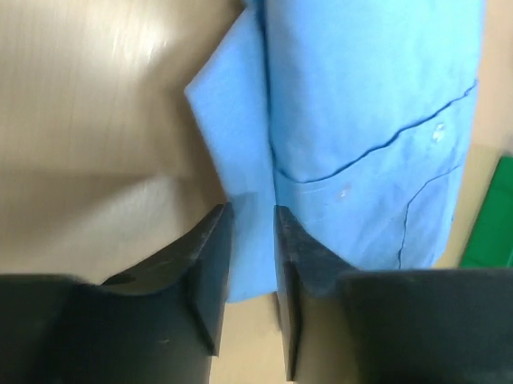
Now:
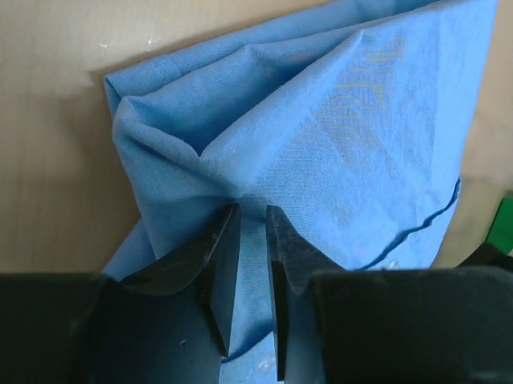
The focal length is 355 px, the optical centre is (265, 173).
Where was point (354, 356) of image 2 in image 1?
on the gripper
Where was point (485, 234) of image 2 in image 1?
[485, 190]
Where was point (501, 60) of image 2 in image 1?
[499, 8]
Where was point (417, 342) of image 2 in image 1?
on the gripper
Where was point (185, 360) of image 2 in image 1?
on the gripper
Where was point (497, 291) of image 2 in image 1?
on the gripper
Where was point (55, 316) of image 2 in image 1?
on the gripper
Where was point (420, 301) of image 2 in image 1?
on the gripper
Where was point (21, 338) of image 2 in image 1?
on the gripper
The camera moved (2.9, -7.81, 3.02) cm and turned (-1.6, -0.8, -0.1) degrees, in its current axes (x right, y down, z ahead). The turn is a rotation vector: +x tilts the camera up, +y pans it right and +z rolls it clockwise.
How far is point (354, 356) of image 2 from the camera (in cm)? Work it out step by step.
In image 1: it moves with the camera, so can't triangulate
Estimated depth ~ 2.9 cm
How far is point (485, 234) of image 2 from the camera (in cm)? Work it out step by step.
In image 1: (485, 190)
Lens distortion: small
Corrected for the turn = (485, 190) rotated by (1.6, 0.8, 0.1) degrees = (492, 181)
Disparity in y = 181 - 234 = -53 px
Pixels from centre = 181 - 173 = 8 px
Depth = (focal length * move down - pixels from centre * move ahead) / disparity = (355 * (-7.81) - 8 * 3.02) / (-53) = (-2772.55 - 24.16) / (-53) = -2796.71 / (-53) = 52.8 cm
